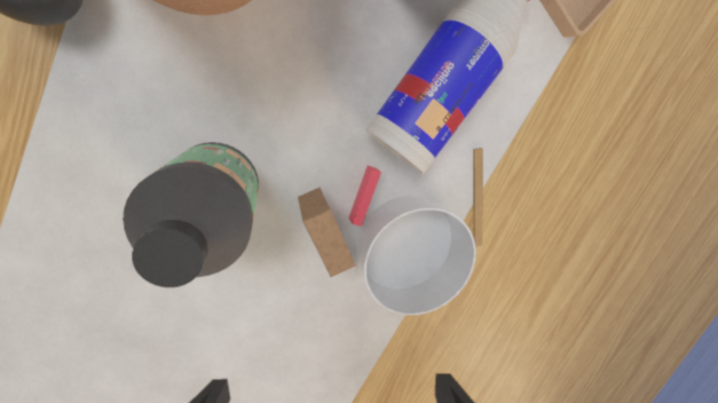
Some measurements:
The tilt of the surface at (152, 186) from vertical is 35 degrees.
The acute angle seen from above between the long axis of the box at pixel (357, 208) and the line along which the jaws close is 69 degrees.
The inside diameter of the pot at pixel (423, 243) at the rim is 0.103 m.
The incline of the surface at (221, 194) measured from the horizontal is 55 degrees.
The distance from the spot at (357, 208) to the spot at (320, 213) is 0.065 m.
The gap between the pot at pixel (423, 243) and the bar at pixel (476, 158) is 0.025 m.
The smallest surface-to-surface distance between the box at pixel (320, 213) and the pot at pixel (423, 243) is 0.014 m.
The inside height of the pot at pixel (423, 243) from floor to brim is 0.043 m.
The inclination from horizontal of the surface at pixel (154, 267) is 0 degrees.
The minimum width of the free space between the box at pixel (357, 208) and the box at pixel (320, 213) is 0.012 m.
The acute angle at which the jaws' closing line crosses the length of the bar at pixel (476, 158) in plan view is 84 degrees.
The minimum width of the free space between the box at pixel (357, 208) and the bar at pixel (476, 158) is 0.097 m.
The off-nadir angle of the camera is 21 degrees.
